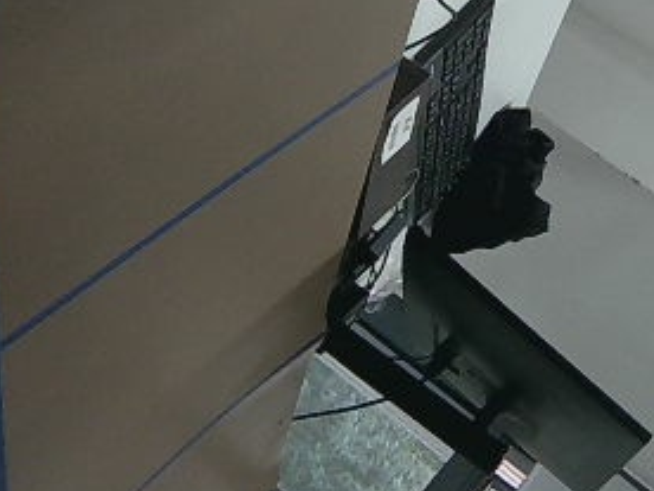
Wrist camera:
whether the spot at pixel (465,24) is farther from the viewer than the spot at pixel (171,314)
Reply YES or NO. YES.
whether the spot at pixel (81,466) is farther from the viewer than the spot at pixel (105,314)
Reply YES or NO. YES.
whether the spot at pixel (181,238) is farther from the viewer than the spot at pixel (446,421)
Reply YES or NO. NO.
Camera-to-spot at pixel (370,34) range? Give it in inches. 32.0 inches.
